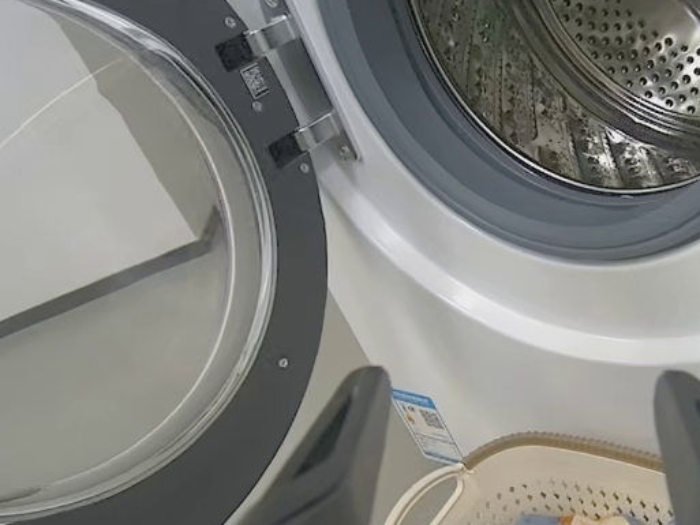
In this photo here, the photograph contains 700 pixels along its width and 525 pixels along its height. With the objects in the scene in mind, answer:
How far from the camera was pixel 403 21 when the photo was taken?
0.509 m

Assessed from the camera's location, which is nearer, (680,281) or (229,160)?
(680,281)

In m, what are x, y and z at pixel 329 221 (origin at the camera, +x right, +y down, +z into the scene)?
(-0.016, -0.034, 0.600)

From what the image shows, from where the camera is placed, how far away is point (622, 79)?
2.199 feet

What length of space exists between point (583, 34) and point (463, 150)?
0.278 meters

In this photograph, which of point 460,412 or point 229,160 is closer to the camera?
point 229,160

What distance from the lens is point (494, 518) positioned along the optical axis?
22.04 inches

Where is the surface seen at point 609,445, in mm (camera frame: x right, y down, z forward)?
(206, 149, 509)

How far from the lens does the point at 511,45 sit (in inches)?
27.63

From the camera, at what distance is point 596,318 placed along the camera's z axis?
1.550 feet

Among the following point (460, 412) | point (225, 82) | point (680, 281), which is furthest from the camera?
point (460, 412)

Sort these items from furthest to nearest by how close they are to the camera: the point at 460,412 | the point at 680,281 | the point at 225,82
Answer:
the point at 460,412, the point at 225,82, the point at 680,281

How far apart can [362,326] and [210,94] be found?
28.2cm

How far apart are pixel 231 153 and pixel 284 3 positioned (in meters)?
0.113

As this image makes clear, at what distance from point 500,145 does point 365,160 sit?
0.109 meters

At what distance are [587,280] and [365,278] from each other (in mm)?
218

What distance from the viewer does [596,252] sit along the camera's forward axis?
43.8 cm

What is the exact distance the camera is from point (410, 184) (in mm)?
528

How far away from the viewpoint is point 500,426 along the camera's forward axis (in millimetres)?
615

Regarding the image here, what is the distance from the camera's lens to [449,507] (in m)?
0.540

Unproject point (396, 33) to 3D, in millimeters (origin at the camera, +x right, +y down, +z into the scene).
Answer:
(34, -167, 500)

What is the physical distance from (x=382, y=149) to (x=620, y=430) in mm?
288

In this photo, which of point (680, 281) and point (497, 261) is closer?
point (680, 281)
